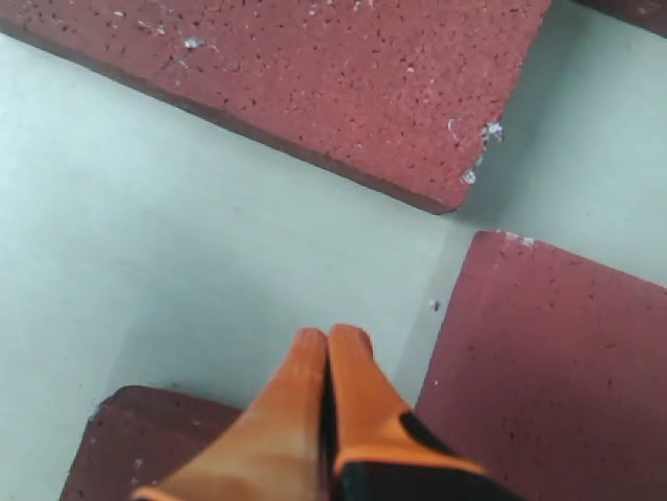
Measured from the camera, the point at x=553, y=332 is 20 centimeters away.
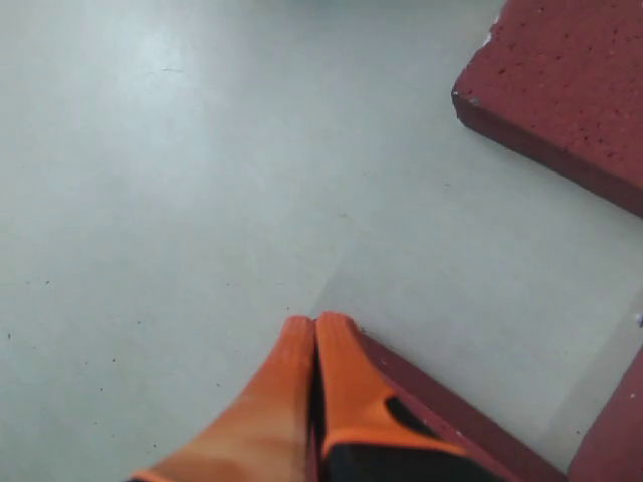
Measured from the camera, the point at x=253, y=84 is 31 centimeters away.
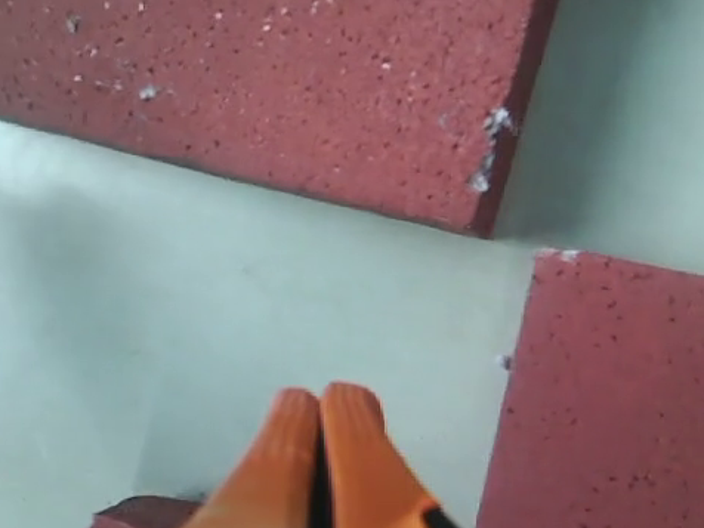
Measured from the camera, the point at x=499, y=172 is 23 centimeters away.
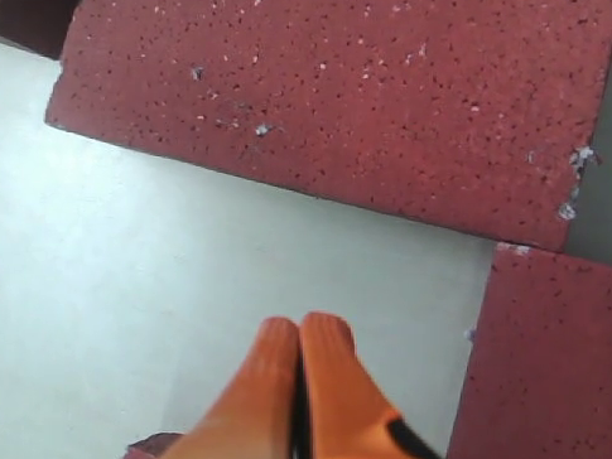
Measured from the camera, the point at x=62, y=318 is 34 centimeters away.
